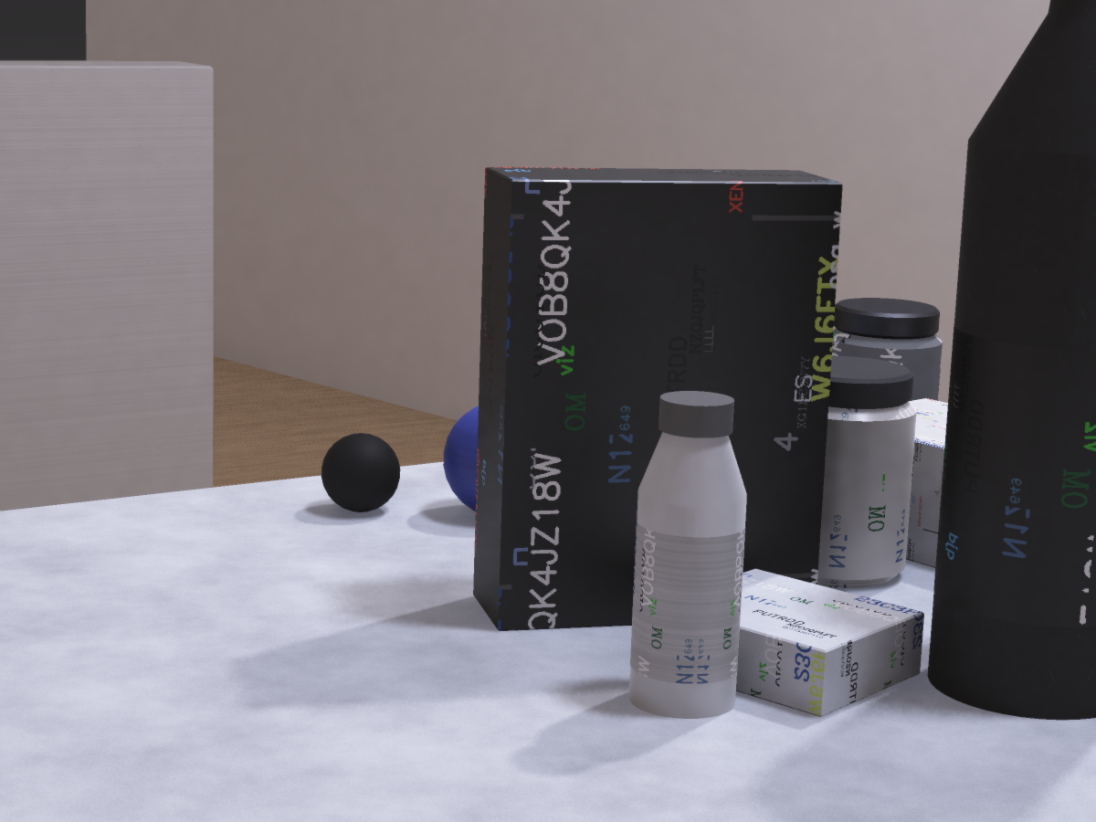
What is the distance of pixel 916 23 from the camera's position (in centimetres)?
389.4

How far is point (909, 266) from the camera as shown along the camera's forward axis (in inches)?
156.41

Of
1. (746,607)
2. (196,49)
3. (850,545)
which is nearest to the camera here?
(746,607)

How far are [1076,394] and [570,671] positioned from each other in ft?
0.798

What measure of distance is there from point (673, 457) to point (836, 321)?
426 mm

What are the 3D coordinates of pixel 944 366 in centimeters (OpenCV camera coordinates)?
(74.3, -8.3, 394.3)

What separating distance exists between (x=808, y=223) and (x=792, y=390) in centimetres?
7.7

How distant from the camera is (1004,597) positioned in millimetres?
866

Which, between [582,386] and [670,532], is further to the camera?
[582,386]

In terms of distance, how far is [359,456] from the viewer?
1.133m

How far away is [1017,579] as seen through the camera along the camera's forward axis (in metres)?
0.861

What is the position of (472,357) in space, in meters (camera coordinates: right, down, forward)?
(-0.175, -0.124, 4.888)

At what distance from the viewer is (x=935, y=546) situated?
3.551ft

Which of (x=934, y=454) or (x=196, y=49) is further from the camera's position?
(x=196, y=49)

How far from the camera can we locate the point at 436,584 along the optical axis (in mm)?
1026

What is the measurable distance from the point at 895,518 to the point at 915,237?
298.4 centimetres

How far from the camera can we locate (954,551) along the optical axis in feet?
2.895
